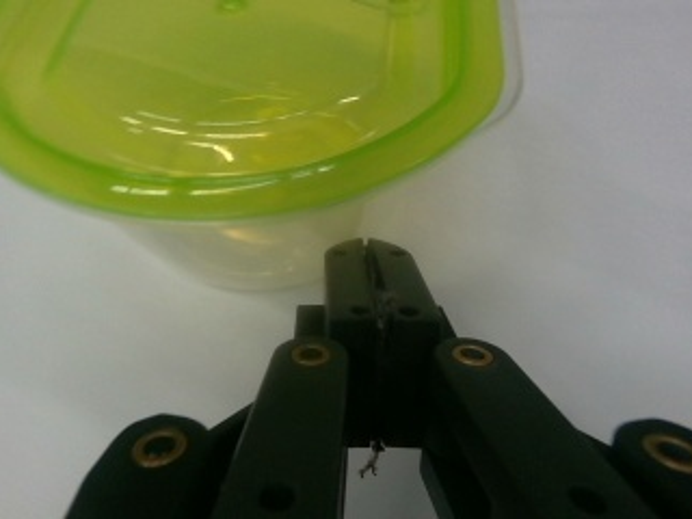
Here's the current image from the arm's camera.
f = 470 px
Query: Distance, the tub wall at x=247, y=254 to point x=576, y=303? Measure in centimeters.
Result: 8.9 centimeters.
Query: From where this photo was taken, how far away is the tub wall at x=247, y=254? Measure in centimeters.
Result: 11.9 centimeters.
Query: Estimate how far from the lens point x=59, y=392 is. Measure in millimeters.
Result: 113 millimeters.
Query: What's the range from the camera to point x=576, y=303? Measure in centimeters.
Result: 13.1 centimeters.
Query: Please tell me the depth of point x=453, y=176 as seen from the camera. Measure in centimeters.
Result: 14.5 centimeters.
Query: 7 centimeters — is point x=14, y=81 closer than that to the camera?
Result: No.
